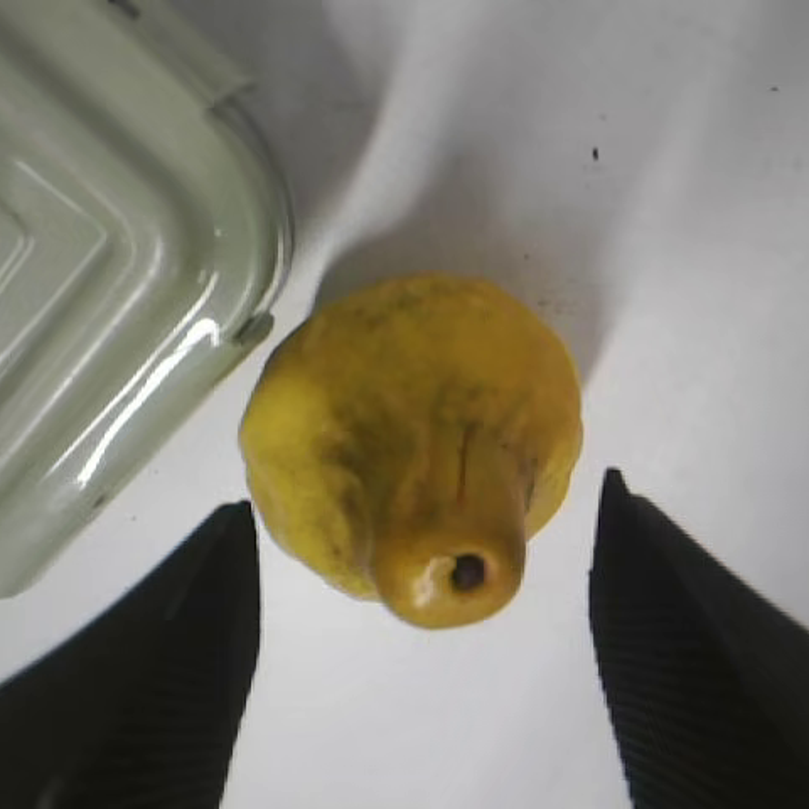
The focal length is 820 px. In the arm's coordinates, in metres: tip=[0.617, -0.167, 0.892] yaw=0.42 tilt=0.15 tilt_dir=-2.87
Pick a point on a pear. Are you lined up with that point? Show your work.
Pear: pixel (395, 440)
Spot straight below the gripper: (429, 529)
Offset right in the image: about -0.009 m
Offset up in the image: about 0.004 m
Image right, in the arm's axes = (cos(yaw), sin(yaw)) = (cos(0.42), sin(0.42)) = (0.913, 0.408)
Image up, in the arm's axes = (-sin(yaw), cos(yaw)) = (-0.408, 0.913)
Move = offset right * image right + offset up * image up = -0.009 * (0.913, 0.408) + 0.004 * (-0.408, 0.913) = (-0.010, 0.000) m
Goal = tip + move = (0.617, -0.167) + (-0.010, 0.000) = (0.607, -0.167) m
Length of the move = sqrt((-0.010)^2 + 0.000^2) = 0.010 m
Lined up (within 0.02 m)? 0.010 < 0.02, so yes
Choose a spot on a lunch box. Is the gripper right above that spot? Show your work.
Lunch box: pixel (41, 287)
Spot straight below the gripper: (429, 529)
Offset right in the image: about -0.071 m
Offset up in the image: about 0.028 m
Image right, in the arm's axes = (cos(yaw), sin(yaw)) = (cos(0.42), sin(0.42)) = (0.913, 0.408)
Image up, in the arm's axes = (-sin(yaw), cos(yaw)) = (-0.408, 0.913)
Move = offset right * image right + offset up * image up = -0.071 * (0.913, 0.408) + 0.028 * (-0.408, 0.913) = (-0.076, -0.003) m
Goal = tip + move = (0.617, -0.167) + (-0.076, -0.003) = (0.541, -0.170) m
Length of the move = sqrt((-0.076)^2 + (-0.003)^2) = 0.076 m
Lined up (within 0.02 m)? 0.076 >= 0.02, so no
